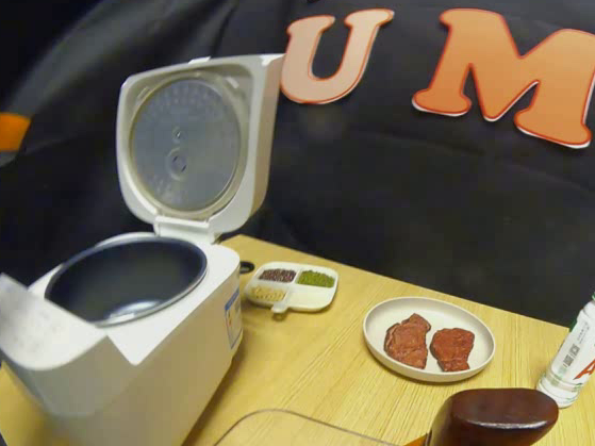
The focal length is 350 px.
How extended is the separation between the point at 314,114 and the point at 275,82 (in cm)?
53.7

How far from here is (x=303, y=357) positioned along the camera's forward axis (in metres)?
0.461

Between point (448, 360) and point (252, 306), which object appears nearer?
point (448, 360)

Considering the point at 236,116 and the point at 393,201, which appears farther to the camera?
the point at 393,201

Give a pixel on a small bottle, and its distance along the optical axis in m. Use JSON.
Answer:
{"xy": [580, 348], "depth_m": 0.272}

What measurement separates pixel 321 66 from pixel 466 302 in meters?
0.742

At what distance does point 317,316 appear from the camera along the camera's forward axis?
1.873 ft

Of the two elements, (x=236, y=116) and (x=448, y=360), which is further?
(x=448, y=360)

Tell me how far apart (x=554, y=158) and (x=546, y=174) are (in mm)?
41

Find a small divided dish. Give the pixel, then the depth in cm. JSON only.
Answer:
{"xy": [292, 286], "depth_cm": 64.8}

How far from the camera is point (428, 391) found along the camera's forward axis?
0.367 meters

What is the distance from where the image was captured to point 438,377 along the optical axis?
373 mm

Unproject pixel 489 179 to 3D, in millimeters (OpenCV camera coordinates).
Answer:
(370, -113, 605)

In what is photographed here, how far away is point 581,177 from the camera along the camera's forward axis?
0.487 metres

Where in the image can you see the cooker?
(125, 359)

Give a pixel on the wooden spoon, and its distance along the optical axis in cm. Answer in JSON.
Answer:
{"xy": [492, 423], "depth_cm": 5.5}

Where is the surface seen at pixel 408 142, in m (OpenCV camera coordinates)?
(0.223, -0.204, 0.701)

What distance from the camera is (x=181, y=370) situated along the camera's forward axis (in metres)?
0.277

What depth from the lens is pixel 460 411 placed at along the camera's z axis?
0.062 metres

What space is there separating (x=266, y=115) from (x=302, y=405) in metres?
0.368

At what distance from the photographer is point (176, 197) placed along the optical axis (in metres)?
0.450
